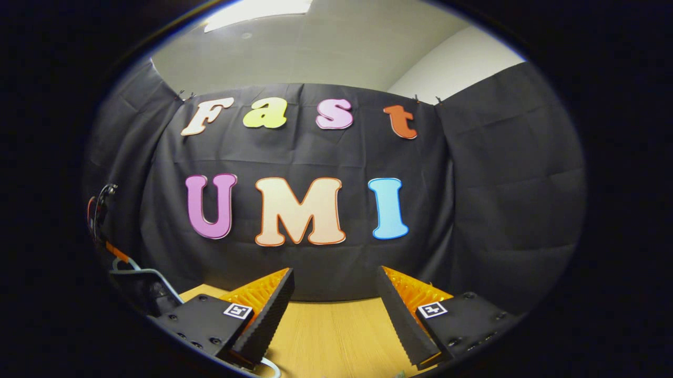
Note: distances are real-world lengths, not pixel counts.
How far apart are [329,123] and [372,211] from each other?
0.500 meters

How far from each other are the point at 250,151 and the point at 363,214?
560 millimetres

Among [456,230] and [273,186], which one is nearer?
[273,186]

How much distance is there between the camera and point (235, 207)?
0.565 m

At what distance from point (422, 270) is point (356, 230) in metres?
0.462

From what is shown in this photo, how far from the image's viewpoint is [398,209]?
2.305 ft

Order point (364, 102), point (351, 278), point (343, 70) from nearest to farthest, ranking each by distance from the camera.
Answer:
point (351, 278), point (364, 102), point (343, 70)

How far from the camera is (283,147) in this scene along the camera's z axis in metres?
0.655

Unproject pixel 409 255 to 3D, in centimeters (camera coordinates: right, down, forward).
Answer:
(33.9, 32.5, 67.4)

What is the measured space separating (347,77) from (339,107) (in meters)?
1.423

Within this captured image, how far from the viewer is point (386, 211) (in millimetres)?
690

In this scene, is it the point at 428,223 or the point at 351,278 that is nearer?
the point at 351,278

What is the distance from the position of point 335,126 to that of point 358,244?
60.6cm

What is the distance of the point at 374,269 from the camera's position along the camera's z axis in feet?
2.073

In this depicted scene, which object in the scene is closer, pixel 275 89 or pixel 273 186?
pixel 273 186

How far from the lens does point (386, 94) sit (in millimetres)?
840

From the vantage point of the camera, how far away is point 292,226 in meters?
0.606

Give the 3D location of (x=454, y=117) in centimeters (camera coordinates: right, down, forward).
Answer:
(77.0, -56.5, 78.1)

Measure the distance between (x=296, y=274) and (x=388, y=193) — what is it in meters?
0.542

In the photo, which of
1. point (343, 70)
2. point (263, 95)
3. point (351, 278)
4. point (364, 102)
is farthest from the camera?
point (343, 70)

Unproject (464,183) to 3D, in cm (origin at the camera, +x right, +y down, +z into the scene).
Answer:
(72.1, -6.5, 74.6)

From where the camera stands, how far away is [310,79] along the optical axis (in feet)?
5.327

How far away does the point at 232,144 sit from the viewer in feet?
1.987
